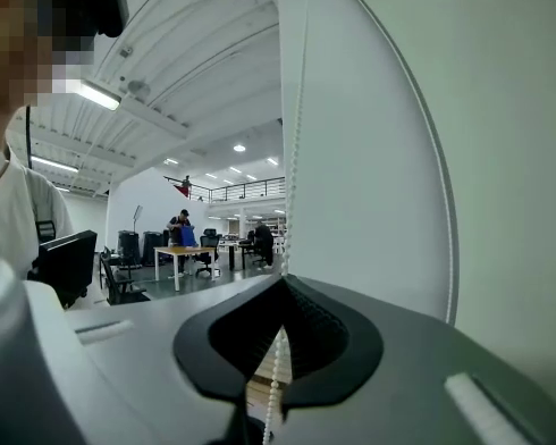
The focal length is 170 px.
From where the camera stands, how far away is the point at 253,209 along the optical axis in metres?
4.391

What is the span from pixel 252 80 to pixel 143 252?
4374 mm

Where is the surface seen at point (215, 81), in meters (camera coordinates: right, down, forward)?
(-0.621, -1.303, 1.236)

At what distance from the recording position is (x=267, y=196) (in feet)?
13.577

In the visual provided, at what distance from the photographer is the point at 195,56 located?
93.0 centimetres

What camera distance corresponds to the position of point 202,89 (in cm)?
132.1

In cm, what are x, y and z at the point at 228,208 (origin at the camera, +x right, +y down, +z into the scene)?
(-128.0, -35.1, 435.2)

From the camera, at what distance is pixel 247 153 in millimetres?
3314

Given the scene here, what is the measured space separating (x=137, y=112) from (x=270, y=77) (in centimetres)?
150.4

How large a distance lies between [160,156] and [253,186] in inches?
91.54

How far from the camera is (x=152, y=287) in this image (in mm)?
2483

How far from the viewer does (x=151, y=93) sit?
1.246m

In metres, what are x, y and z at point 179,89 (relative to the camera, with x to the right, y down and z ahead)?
(-1.016, -1.288, 1.270)

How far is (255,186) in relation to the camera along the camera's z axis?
165.72 inches

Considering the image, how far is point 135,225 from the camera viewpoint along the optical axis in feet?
11.614

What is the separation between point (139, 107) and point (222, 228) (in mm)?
3675
